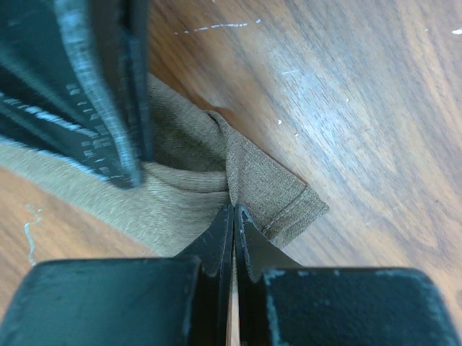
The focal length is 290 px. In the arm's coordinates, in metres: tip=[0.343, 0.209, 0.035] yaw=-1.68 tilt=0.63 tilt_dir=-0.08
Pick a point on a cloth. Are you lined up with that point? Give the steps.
Cloth: at (207, 166)
Spot straight below the gripper: (235, 197)
Error right in the image ≈ -0.016 m
Error up in the image ≈ 0.022 m
Image right, in the arm's axes = (cos(yaw), sin(yaw)) = (cos(-1.68), sin(-1.68)) = (-0.109, -0.994)
Image up, in the arm's axes = (-sin(yaw), cos(yaw)) = (0.994, -0.109)
Move = error right × image right + error up × image up = -0.016 × (-0.109, -0.994) + 0.022 × (0.994, -0.109) = (0.024, 0.014) m
Target = tip + move = (0.343, 0.209) + (0.024, 0.014) = (0.367, 0.223) m
Distance to move = √(0.024² + 0.014²) = 0.028 m
Lined up (within 0.02 m)? 0.028 ≥ 0.02, so no
